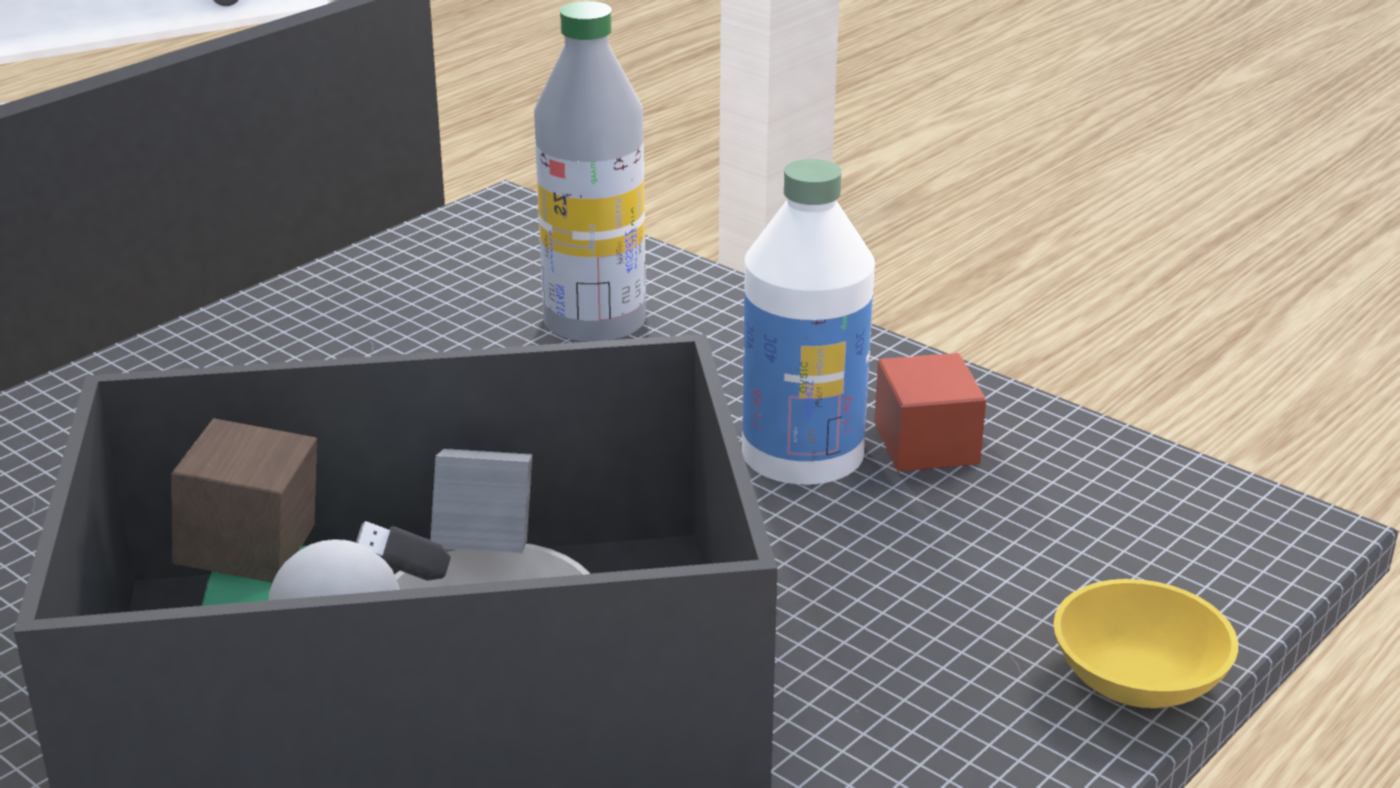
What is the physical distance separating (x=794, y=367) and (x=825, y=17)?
5.747ft

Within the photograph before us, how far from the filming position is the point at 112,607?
34.62 inches

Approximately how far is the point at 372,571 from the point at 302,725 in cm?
7.0

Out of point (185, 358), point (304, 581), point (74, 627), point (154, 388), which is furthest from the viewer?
point (185, 358)

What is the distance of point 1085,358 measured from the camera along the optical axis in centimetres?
260.6

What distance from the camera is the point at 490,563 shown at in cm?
90.9

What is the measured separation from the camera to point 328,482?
3.050 feet

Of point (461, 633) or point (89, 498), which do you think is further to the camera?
point (89, 498)

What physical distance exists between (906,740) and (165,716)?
1.066 ft

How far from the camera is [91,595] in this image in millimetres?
834

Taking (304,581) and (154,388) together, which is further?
(154,388)

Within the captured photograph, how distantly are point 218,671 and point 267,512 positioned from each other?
0.103 meters

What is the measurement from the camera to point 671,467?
95.5cm

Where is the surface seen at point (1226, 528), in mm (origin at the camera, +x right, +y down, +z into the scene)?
(281, 72, 990)

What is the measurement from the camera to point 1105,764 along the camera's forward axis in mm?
831

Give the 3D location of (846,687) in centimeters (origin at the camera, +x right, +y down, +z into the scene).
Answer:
(6.9, 13.9, 87.6)

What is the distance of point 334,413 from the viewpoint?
2.986 feet
